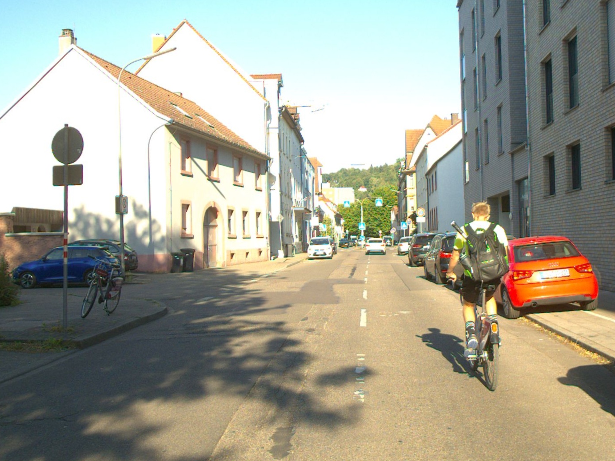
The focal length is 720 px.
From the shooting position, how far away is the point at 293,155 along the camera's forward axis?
219 feet

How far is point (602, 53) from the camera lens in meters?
17.0

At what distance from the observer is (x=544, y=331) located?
37.6 feet

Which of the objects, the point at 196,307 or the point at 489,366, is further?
the point at 196,307

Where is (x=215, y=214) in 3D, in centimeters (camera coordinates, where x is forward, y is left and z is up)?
(4030, 512, 83)

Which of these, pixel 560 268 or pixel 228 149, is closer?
pixel 560 268

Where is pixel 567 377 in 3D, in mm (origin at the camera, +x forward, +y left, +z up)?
(7851, -2867, -1545)

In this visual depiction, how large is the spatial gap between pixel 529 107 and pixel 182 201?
58.0ft

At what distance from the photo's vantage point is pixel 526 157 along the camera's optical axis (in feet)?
84.1

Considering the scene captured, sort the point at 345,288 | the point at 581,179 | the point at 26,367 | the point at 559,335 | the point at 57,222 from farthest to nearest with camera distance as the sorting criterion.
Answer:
the point at 57,222, the point at 345,288, the point at 581,179, the point at 559,335, the point at 26,367

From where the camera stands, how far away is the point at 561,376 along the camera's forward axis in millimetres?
7967

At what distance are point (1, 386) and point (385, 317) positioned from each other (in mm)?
7173

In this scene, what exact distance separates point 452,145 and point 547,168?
151 feet

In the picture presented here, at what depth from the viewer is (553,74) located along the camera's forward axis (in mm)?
21314

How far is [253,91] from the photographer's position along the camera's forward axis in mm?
48936

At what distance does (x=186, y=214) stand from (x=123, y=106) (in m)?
5.88

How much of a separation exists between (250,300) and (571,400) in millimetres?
12812

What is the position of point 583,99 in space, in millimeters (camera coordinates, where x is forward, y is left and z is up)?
(18534, -7224, 3277)

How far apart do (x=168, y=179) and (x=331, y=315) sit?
2112 cm

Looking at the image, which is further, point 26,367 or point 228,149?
point 228,149

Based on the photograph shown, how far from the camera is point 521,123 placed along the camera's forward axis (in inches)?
1091

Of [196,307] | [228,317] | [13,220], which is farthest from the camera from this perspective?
[13,220]

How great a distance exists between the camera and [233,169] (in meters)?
42.4
